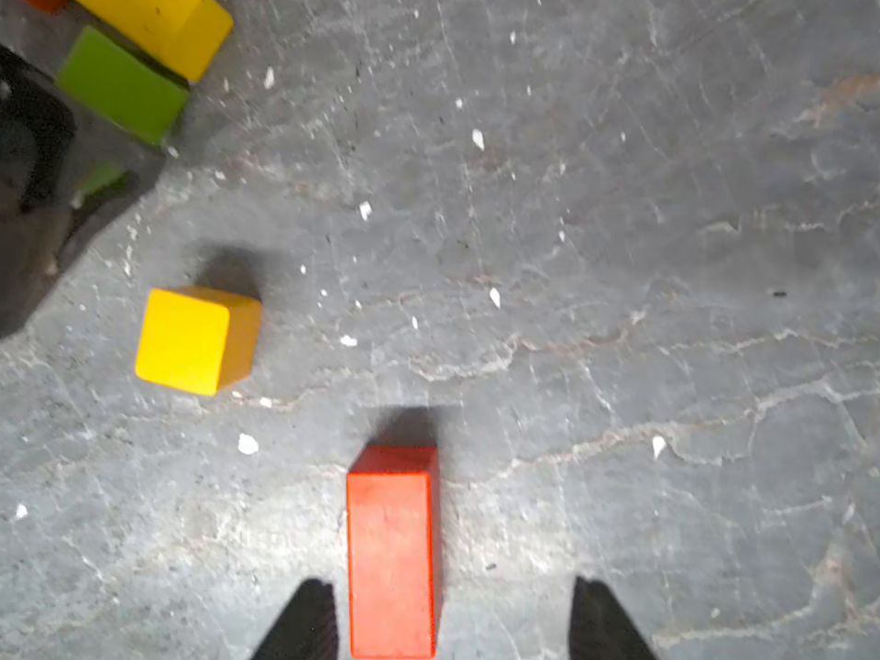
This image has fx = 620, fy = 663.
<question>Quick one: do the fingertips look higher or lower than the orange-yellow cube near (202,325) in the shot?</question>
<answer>The fingertips are lower in the shot.</answer>
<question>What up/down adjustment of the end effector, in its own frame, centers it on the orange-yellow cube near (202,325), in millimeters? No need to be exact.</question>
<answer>Move 27 millimeters down.</answer>
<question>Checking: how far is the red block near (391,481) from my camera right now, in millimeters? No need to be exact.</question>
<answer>209 millimeters, roughly.</answer>
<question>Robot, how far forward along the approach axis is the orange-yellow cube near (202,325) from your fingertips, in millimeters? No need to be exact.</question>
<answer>Around 117 millimeters forward.</answer>
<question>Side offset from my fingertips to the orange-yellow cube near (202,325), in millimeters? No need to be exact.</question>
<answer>93 millimeters to the left.</answer>
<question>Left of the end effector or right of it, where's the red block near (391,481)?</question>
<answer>The red block near (391,481)? left.</answer>
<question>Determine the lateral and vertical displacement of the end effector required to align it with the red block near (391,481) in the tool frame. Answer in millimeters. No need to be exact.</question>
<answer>It's 27 millimeters to the left and 69 millimeters down in the gripper's frame.</answer>
